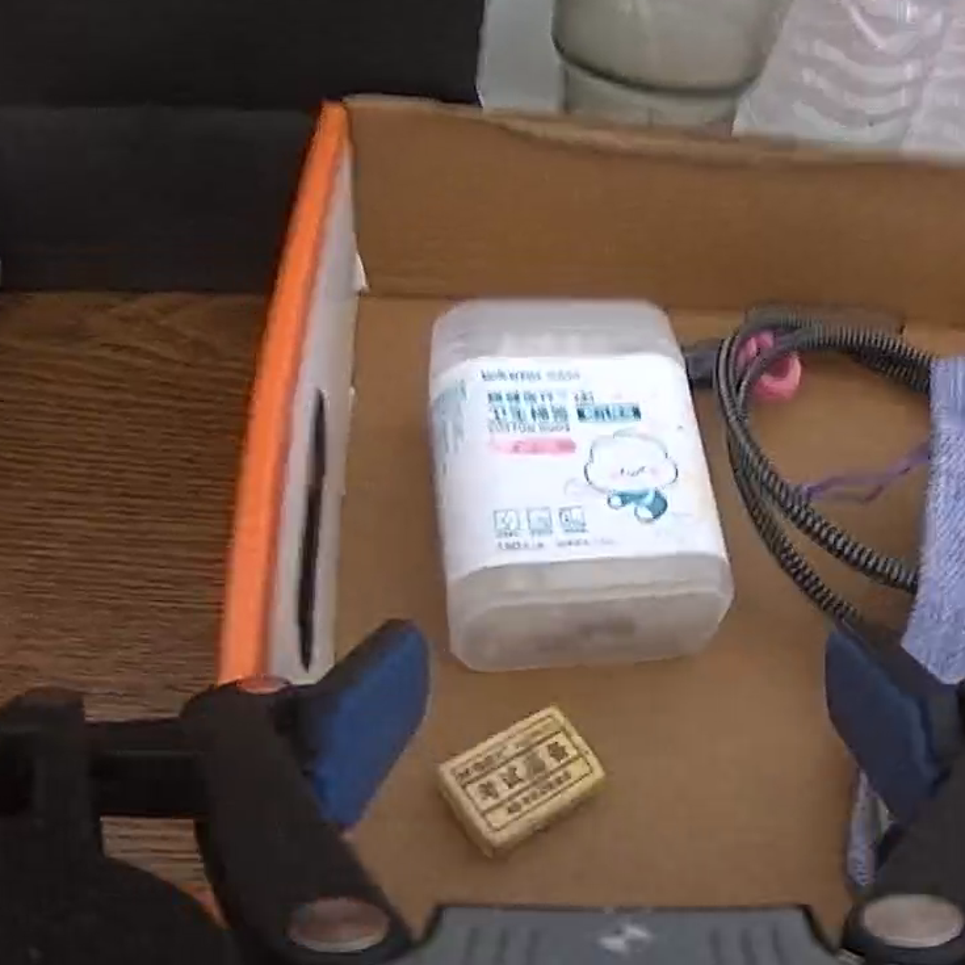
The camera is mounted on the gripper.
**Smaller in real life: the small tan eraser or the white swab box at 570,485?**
small tan eraser

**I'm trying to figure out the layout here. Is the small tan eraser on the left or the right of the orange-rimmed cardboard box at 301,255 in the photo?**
right

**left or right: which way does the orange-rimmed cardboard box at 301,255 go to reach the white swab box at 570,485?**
right

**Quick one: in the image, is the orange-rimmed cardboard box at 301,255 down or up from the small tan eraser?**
up

